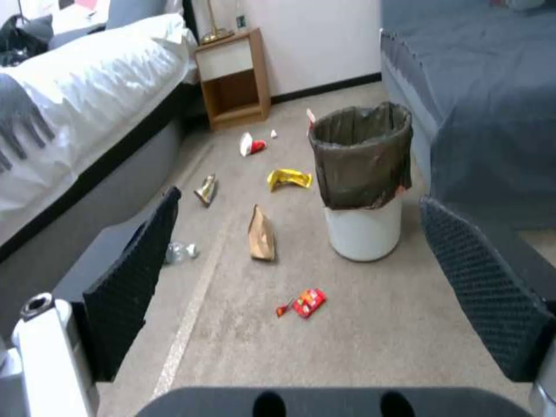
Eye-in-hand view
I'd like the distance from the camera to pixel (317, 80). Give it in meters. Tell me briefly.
From where the picture was taken, pixel (317, 80) is about 2.014 m away.
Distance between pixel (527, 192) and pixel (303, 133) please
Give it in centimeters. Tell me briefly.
Pixel (303, 133) lies at a distance from pixel (527, 192) of about 104.8 cm.
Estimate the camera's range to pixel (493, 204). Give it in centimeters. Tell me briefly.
The distance from the camera to pixel (493, 204) is 66.2 cm.
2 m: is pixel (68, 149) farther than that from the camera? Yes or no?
no
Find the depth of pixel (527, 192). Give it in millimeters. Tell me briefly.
Pixel (527, 192) is at a depth of 631 mm.
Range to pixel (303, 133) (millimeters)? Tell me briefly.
Pixel (303, 133) sits 1545 mm from the camera.
